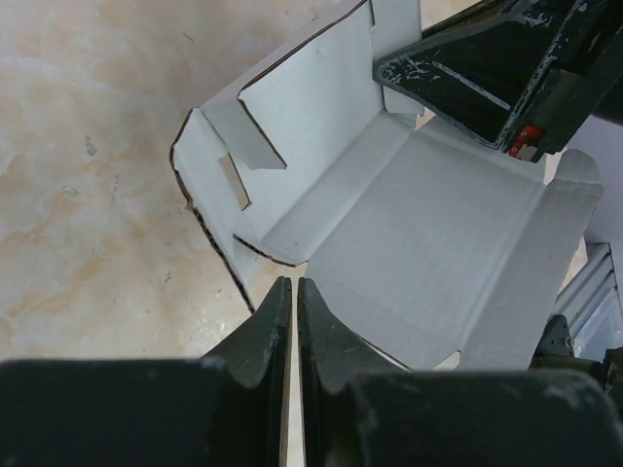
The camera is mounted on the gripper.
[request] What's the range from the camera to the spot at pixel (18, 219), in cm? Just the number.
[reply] 19.0
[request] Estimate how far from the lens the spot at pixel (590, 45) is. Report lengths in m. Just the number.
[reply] 0.167
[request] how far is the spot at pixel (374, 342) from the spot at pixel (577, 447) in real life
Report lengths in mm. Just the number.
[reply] 150
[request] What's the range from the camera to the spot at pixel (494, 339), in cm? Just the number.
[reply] 17.6
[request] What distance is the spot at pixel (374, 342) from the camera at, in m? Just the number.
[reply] 0.177
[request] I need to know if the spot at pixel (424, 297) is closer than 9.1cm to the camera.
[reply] no
